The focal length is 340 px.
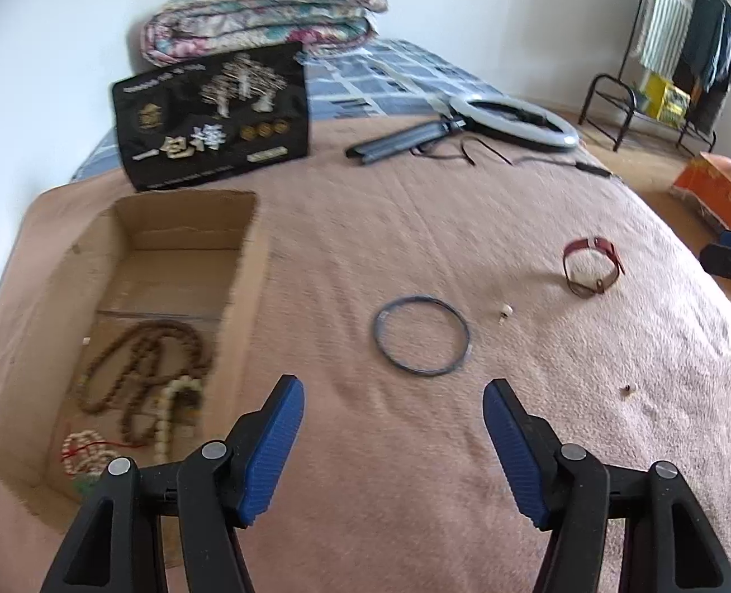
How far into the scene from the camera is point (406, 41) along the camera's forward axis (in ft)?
3.86

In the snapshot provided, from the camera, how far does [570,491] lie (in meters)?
0.06

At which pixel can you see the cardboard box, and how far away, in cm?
(247, 289), 22.0 cm

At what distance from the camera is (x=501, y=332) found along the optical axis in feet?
0.82

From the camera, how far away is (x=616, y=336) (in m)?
0.25

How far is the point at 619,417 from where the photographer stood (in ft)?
0.65

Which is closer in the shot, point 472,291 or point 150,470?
point 150,470

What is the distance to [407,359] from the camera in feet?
0.77

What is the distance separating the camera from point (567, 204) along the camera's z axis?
0.38 m

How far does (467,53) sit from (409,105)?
3.964 ft

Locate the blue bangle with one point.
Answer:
(421, 334)

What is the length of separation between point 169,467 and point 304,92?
0.40 meters

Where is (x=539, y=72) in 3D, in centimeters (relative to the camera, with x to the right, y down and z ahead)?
(95.3, -127.2, 146.3)

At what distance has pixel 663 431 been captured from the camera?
0.19 metres

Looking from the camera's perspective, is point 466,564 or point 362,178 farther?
point 362,178

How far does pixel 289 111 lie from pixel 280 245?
180 millimetres

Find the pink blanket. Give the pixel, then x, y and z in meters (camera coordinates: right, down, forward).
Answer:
[389, 233], at (0.022, -0.059, 0.317)

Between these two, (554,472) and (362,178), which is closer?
(554,472)

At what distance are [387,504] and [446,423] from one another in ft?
0.21

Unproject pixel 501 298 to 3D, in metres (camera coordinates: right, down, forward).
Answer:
(0.112, 0.002, 0.270)
